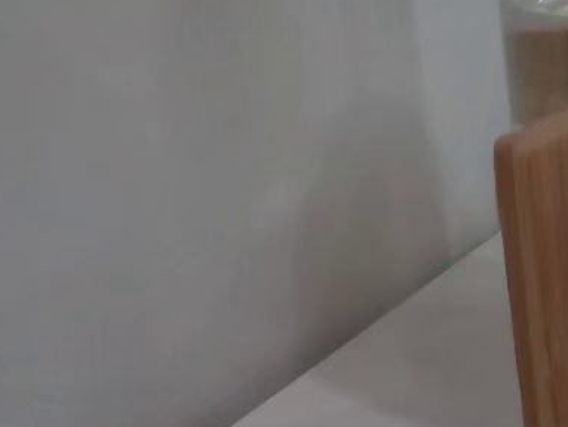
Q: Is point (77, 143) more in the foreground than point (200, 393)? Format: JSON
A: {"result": true}
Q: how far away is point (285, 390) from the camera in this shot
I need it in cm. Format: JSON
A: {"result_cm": 39.9}
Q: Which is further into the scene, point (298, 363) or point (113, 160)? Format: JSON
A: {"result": "point (298, 363)"}
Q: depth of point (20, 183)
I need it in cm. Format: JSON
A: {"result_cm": 31.1}
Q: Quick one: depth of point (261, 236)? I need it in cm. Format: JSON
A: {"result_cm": 39.2}
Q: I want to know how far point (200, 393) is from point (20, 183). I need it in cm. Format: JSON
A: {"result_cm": 12.5}
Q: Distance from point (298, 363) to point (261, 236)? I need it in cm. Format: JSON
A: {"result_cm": 7.0}
